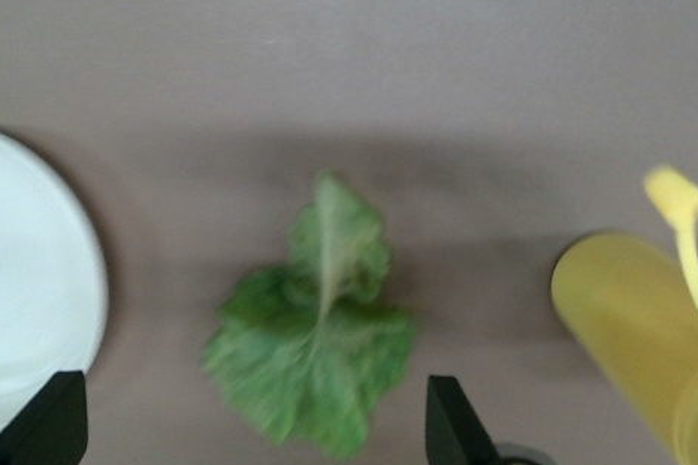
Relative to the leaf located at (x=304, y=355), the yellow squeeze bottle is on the right in the image.
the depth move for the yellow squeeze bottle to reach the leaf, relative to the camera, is farther
